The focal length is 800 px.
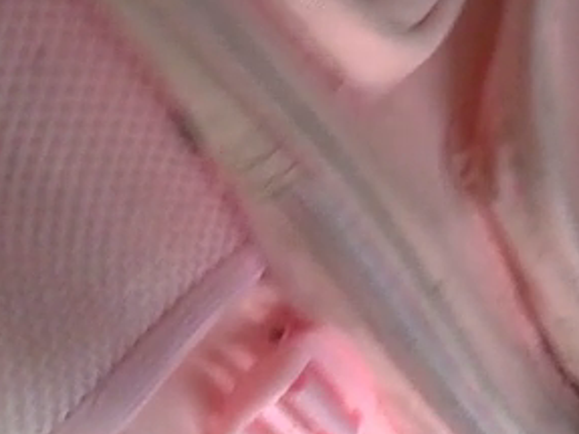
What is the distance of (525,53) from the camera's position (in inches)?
7.56

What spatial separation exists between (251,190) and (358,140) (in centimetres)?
2.4

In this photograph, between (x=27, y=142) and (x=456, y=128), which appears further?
(x=456, y=128)

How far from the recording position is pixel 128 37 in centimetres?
15.0

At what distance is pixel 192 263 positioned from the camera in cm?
17.5

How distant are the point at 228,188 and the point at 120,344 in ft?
0.13

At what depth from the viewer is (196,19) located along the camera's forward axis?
0.14m

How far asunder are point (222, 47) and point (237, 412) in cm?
8.2

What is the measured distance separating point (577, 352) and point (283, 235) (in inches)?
3.23

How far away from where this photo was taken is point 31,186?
0.15 metres

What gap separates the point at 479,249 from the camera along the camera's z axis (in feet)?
0.60

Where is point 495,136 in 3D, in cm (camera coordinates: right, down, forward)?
(4.8, -1.9, 18.3)

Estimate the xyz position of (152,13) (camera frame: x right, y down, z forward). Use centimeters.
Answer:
(-2.3, -3.5, 14.3)

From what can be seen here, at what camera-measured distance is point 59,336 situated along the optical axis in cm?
15.6

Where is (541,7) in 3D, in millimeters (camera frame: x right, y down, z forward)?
(66, -55, 205)

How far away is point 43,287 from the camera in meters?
0.15

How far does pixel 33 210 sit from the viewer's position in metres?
0.15

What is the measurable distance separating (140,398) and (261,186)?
49 mm

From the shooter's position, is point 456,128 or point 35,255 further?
point 456,128

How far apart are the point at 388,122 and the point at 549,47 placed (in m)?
0.06
